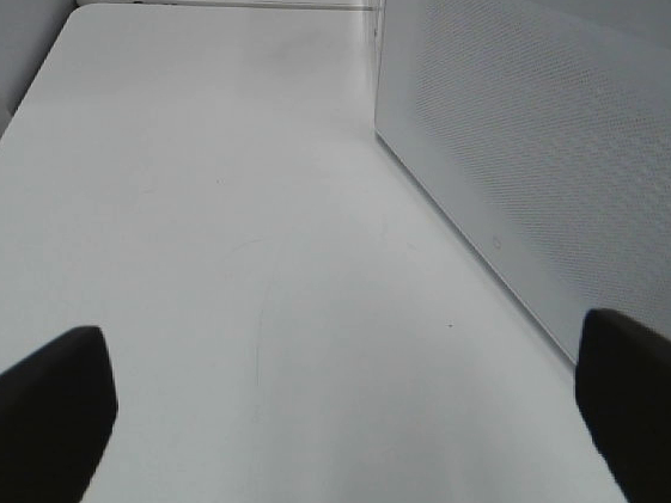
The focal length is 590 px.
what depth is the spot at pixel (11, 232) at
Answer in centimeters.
About 46.9 cm from the camera.
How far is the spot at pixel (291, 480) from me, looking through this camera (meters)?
Roughly 0.349 m from the viewpoint.
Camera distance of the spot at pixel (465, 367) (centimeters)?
Roughly 39.6 cm from the viewpoint.
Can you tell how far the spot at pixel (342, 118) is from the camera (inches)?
Estimated at 22.2 in.
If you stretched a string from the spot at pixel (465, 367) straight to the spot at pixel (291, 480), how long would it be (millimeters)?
Straight line: 134 mm.
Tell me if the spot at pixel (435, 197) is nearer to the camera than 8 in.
No
